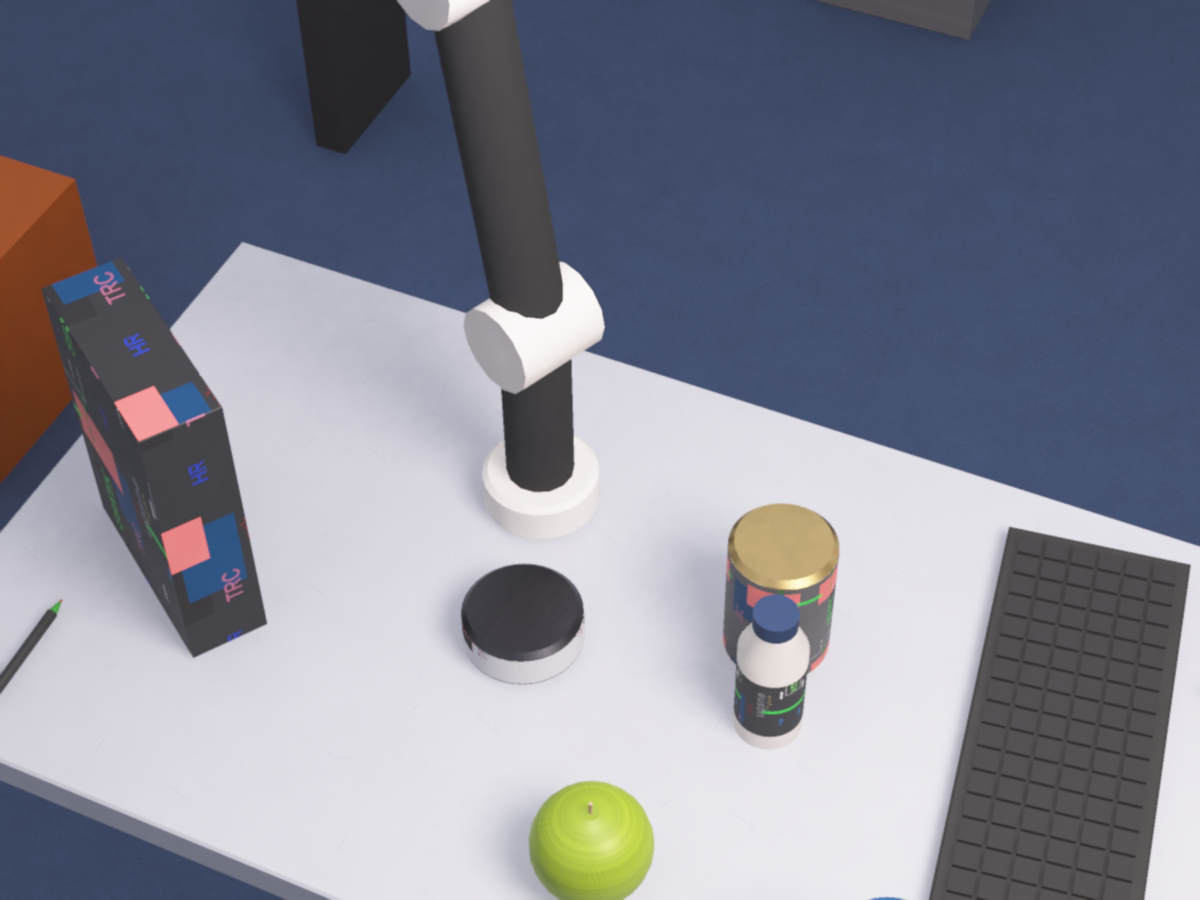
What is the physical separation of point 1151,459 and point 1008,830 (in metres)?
1.174

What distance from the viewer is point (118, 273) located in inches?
55.94

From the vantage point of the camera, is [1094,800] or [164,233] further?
[164,233]

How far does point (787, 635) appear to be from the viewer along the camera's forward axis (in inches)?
53.24

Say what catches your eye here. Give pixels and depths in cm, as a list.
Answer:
- bottle (771, 675): 136.8 cm
- box (158, 454): 133.5 cm

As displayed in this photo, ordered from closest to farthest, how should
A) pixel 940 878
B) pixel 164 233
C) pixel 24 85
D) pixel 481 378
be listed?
pixel 940 878 → pixel 481 378 → pixel 164 233 → pixel 24 85

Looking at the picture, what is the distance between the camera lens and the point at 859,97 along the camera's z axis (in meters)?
2.901

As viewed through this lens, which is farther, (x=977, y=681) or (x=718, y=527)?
(x=718, y=527)

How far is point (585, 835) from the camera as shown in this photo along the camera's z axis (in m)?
1.305

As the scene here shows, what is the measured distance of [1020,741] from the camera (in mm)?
1412

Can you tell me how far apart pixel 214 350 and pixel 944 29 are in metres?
1.598

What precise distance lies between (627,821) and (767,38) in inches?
73.69

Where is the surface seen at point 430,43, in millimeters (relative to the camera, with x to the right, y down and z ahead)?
(-238, -570, 2991)

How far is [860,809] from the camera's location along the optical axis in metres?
1.398

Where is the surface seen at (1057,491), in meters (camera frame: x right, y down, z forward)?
(0.520, 0.047, 2.425)

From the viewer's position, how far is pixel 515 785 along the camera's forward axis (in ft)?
4.638

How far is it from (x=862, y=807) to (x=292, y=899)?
1.236 feet

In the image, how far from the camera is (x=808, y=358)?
2.570 metres
